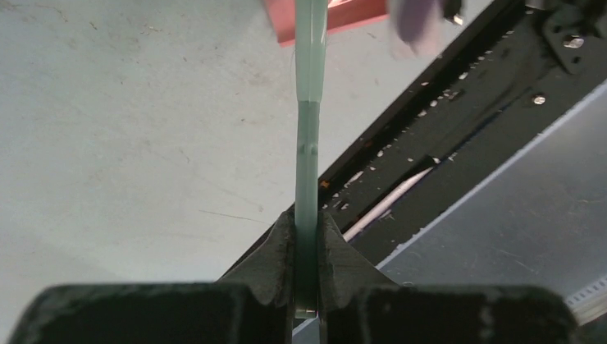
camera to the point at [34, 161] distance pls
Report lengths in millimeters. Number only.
304
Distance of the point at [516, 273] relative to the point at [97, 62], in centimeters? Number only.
55.4
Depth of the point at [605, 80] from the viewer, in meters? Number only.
0.318
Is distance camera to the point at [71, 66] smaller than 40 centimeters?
yes
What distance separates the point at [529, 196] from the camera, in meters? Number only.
0.399
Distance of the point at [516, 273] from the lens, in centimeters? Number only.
48.6
